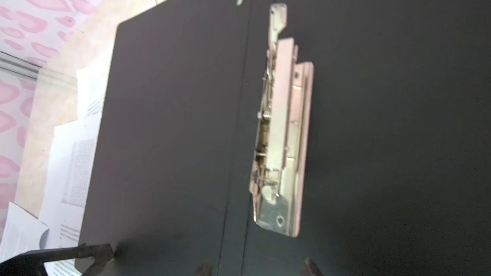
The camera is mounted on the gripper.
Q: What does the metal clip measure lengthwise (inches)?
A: About 4.3 inches.
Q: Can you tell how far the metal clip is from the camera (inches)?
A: About 5.4 inches.
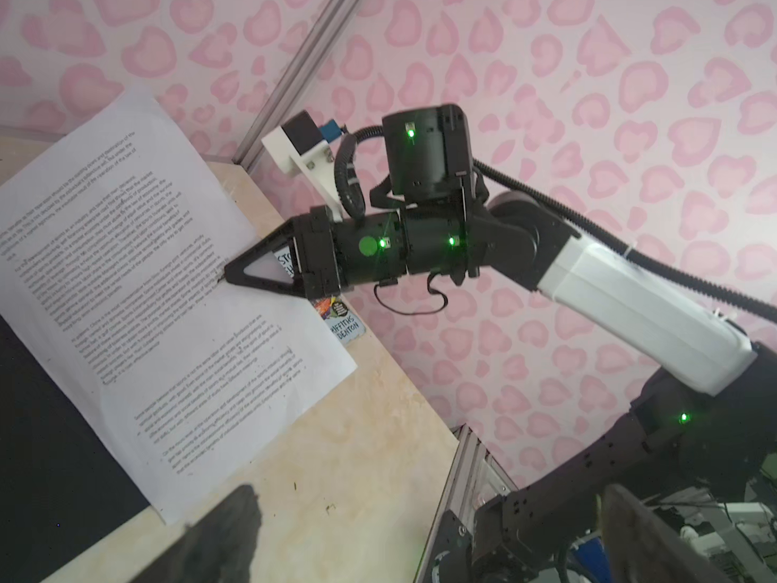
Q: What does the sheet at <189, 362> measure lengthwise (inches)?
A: About 11.4 inches.
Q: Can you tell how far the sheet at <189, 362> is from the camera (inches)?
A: About 11.9 inches.
